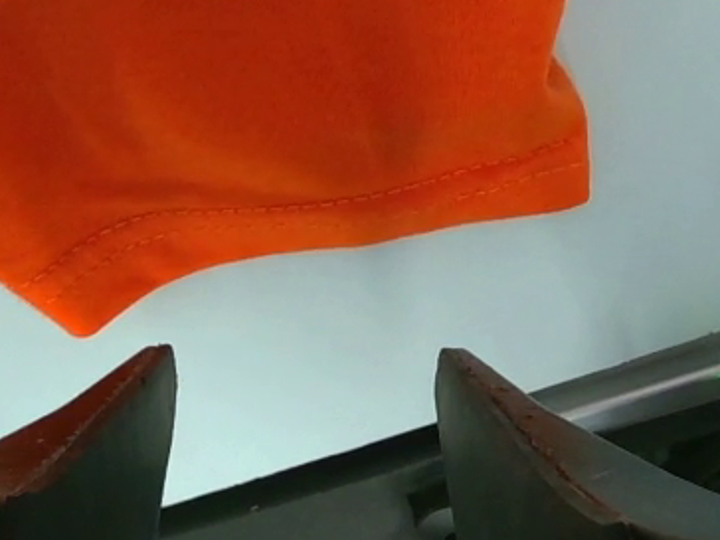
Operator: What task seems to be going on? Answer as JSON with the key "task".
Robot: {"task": "handling a piece of orange fabric, perhaps to grasp or fold it"}
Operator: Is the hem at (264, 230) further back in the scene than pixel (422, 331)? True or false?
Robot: False.
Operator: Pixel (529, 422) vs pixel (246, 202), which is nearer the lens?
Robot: pixel (529, 422)
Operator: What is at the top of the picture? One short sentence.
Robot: It is a piece of orange fabric with a stitched edge.
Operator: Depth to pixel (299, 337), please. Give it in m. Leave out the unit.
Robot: 0.199
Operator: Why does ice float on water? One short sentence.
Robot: Ice floats because it is less dense than liquid water.
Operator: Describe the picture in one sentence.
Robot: A wrist or gripper camera looks down at a piece of bright orange stitched fabric on a pale surface, with two worn gripper fingers at the bottom.
